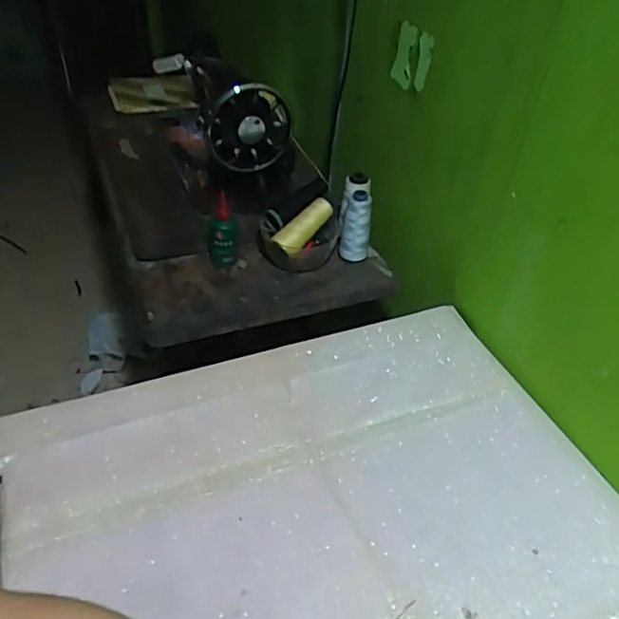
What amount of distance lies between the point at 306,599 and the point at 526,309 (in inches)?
16.45

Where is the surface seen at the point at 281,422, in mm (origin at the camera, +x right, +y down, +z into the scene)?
(-32, 129, 665)

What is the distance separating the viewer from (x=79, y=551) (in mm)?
545

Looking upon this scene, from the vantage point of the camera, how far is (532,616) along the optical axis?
52.1 centimetres

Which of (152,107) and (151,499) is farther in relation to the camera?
(152,107)

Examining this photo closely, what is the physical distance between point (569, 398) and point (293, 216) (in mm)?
438

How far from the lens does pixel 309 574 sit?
21.30 inches

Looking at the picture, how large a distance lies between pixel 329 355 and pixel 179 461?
226mm

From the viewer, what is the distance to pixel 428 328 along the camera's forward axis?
784mm

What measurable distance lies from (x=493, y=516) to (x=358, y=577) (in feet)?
0.509

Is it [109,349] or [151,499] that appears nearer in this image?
[151,499]

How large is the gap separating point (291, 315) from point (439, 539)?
0.367 metres

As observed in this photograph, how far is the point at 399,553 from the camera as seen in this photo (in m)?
0.557

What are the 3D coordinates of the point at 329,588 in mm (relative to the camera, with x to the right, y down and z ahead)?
(19, 256, 533)

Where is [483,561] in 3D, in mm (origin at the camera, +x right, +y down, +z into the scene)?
(167, 242, 555)

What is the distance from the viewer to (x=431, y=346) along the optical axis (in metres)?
0.756

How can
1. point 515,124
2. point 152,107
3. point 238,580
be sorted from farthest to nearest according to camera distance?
point 152,107
point 515,124
point 238,580

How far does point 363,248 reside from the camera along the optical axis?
0.886 metres

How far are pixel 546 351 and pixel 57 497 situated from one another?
1.857 feet

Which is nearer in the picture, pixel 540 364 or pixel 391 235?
pixel 540 364

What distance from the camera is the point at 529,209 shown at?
0.655 m

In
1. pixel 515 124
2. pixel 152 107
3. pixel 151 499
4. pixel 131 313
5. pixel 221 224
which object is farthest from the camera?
pixel 131 313

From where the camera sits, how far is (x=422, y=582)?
0.537 metres
